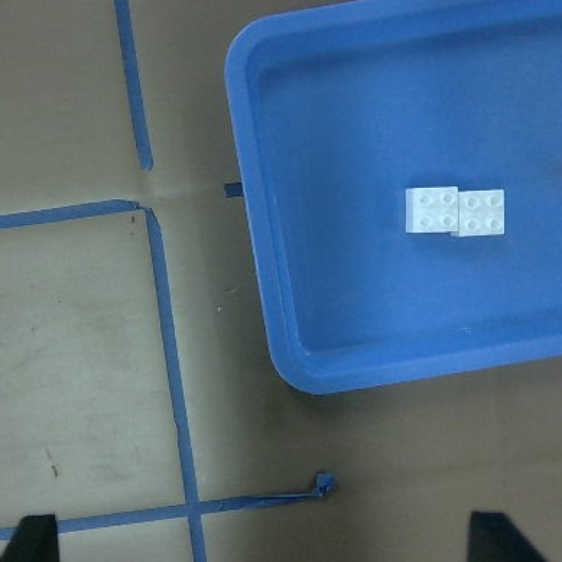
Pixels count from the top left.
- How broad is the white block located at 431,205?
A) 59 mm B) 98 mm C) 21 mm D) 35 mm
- D
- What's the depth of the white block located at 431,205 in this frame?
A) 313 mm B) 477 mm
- B
